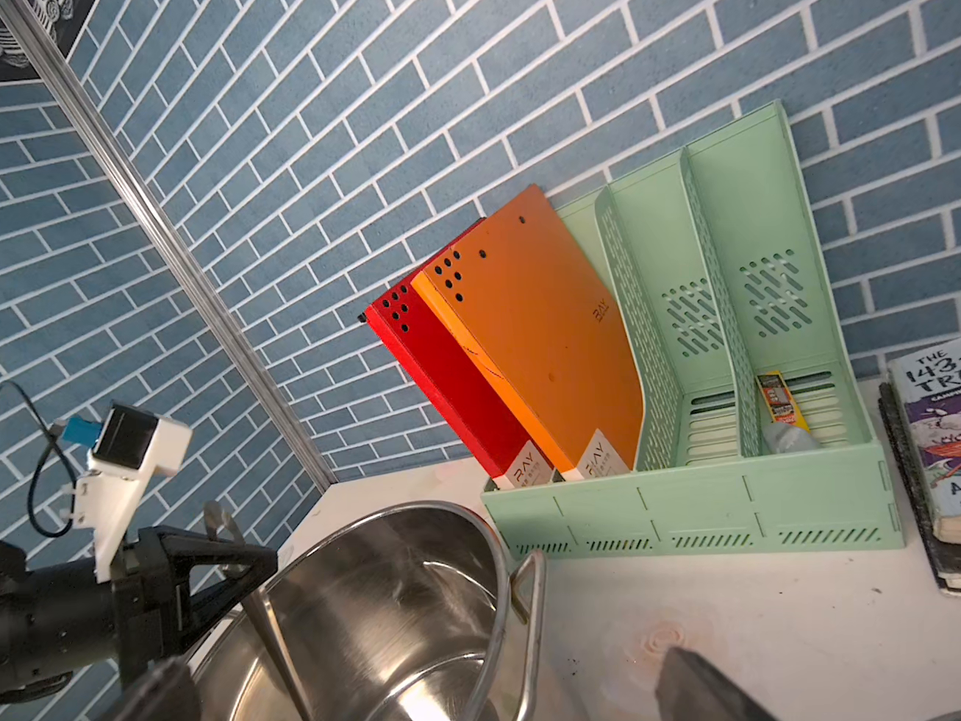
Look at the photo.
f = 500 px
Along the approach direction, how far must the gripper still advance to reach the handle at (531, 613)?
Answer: ~12.1 centimeters.
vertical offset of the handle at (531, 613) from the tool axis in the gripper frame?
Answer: Down: 12.2 centimeters.
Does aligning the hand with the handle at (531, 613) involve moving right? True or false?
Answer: True.
